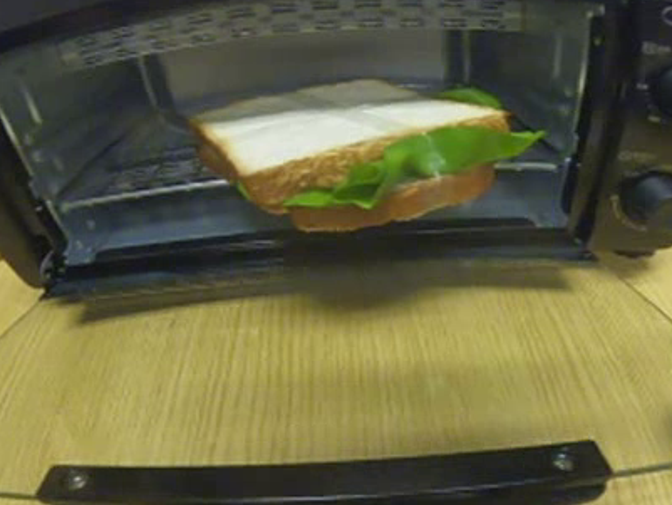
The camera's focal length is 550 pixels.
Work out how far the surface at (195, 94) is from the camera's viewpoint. 17 inches.
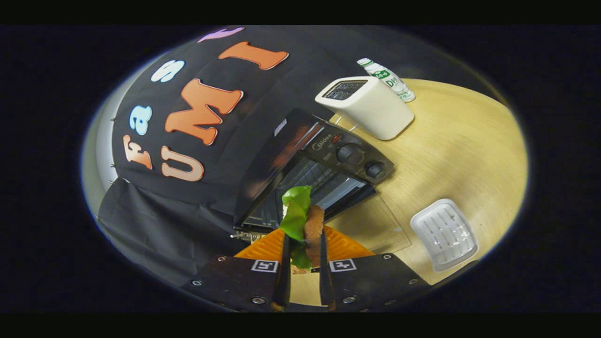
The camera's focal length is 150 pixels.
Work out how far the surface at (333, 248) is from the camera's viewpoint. 4 inches.
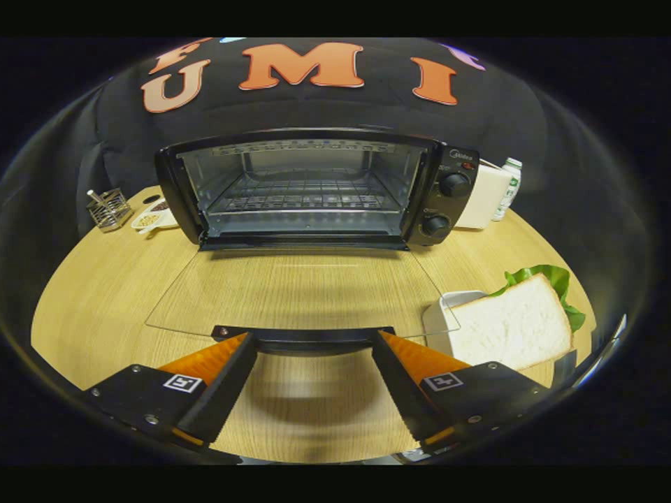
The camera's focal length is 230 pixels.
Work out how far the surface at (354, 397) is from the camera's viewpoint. 7 inches.
